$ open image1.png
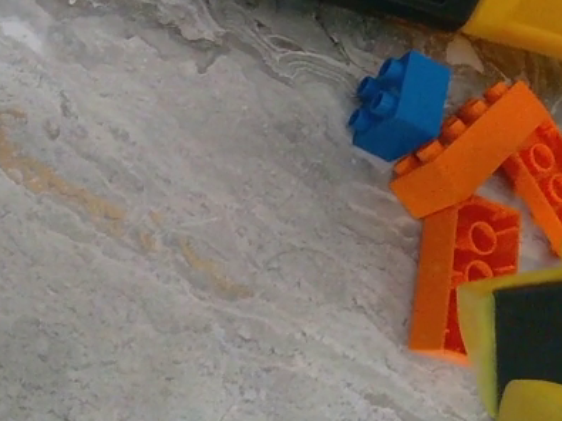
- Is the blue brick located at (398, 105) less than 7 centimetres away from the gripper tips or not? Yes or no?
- No
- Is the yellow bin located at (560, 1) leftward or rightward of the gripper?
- Right
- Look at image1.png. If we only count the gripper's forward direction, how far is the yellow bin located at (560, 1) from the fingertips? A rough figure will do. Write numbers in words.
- Eighteen centimetres
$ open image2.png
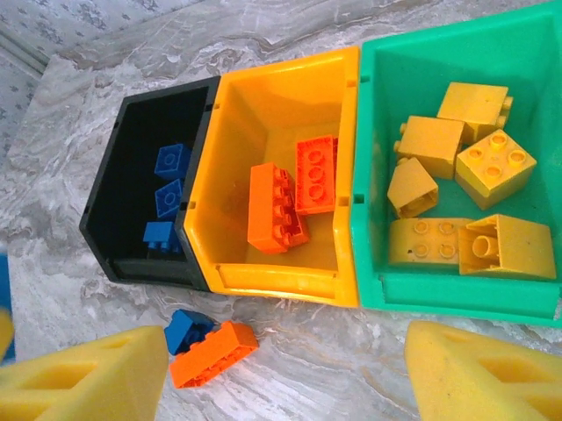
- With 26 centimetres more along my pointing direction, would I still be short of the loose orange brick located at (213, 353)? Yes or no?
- No
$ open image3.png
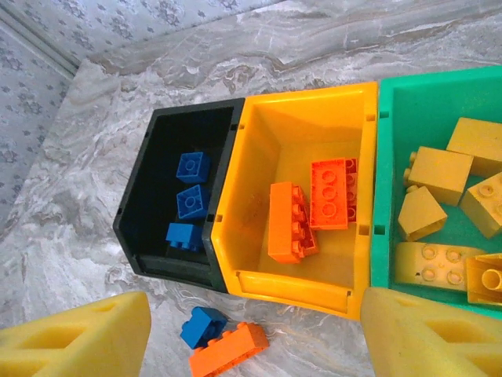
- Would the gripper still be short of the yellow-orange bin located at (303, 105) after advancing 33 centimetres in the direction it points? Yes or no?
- No
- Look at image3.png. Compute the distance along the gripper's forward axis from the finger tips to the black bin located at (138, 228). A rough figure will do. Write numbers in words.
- Twenty-one centimetres
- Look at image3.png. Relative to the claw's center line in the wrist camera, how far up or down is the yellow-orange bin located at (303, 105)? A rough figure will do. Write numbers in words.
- Two centimetres up
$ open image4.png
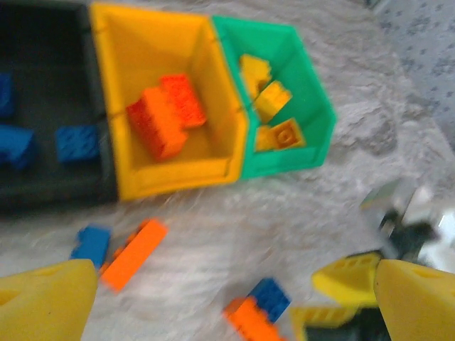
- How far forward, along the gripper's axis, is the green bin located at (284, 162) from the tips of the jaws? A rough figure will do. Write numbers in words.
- Twenty-three centimetres
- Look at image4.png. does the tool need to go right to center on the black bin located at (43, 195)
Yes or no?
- No
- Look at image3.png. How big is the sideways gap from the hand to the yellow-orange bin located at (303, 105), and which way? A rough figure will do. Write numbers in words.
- Five centimetres right
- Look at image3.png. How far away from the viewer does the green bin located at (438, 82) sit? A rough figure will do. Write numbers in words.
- Twenty-two centimetres
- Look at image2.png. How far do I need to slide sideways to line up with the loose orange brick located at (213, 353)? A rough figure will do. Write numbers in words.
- Five centimetres left
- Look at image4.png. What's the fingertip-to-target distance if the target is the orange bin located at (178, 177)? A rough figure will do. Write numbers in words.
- Eighteen centimetres
